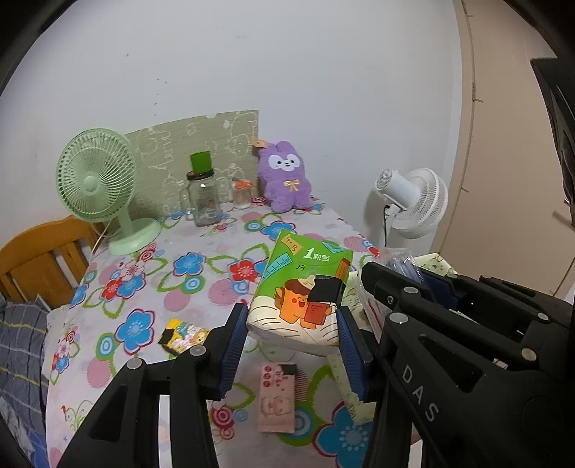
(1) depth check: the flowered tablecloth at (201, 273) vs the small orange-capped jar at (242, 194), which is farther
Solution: the small orange-capped jar
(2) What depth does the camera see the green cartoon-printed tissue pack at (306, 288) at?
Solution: ~121 mm
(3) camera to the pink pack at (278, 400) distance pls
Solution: ~207 mm
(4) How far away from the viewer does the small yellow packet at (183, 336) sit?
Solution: ~257 mm
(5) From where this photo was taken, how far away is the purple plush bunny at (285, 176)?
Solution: ~572 mm
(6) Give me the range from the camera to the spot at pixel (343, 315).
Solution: ~107 mm
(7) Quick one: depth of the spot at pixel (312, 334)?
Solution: ~106 mm
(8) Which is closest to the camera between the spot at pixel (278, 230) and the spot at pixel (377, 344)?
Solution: the spot at pixel (377, 344)
